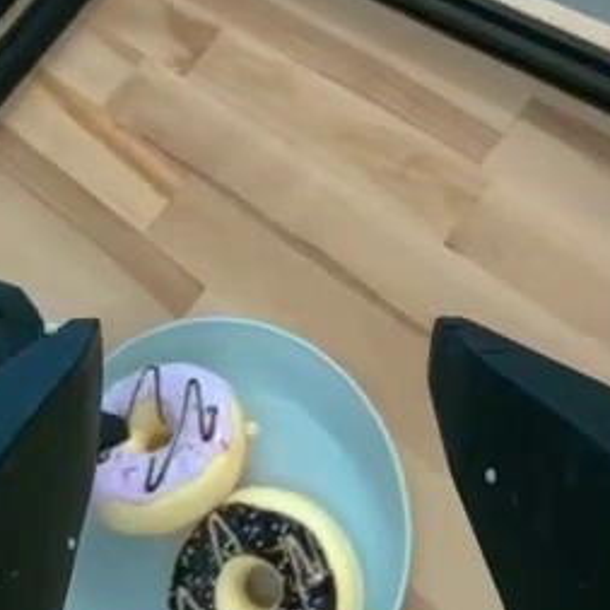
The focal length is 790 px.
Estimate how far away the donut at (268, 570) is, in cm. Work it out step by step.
Real size ≈ 8.0 cm
Edges: (172, 576), (360, 576)
Apparent size = 360 - 172 = 188 px
Distance from the camera = focal length · real size / apparent size = 790 · 8.0 / 188 = 33.6 cm
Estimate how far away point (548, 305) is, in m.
0.355
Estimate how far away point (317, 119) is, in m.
0.431
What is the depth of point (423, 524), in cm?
34.0
